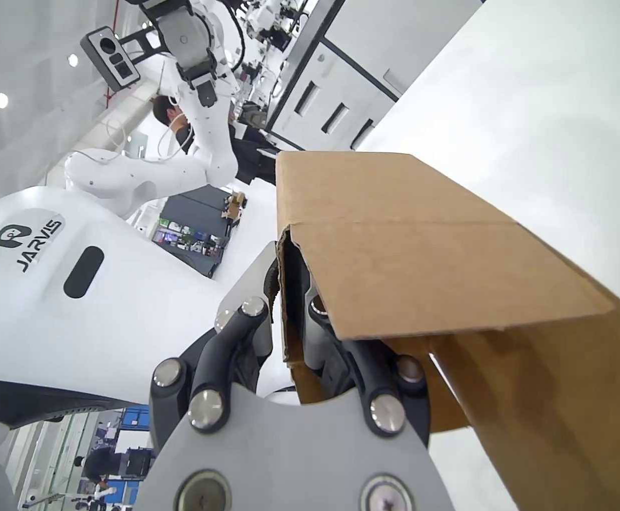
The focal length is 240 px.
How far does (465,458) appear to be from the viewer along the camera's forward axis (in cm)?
29.0

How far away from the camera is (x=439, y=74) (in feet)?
1.691

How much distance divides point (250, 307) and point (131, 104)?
7.331 m

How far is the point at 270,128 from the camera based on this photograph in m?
0.933

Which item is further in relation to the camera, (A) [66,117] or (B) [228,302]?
(A) [66,117]

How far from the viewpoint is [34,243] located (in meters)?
0.235

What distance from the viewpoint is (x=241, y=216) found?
16.214ft

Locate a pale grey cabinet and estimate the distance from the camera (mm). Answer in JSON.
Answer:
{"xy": [343, 76], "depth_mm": 782}

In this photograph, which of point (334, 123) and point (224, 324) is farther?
point (334, 123)

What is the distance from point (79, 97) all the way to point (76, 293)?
652.4 centimetres

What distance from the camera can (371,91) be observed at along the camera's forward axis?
2.696ft

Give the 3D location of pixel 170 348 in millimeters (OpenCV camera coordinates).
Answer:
(-192, 128, 317)

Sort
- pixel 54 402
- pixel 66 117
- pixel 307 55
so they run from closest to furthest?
pixel 54 402
pixel 307 55
pixel 66 117

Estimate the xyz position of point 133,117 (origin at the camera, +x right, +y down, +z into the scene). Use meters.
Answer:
(-4.042, -3.142, 5.028)

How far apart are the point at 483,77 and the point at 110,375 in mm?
749

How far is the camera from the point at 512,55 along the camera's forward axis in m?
0.378

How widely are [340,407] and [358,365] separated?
0.012 metres

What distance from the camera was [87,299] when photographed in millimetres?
261
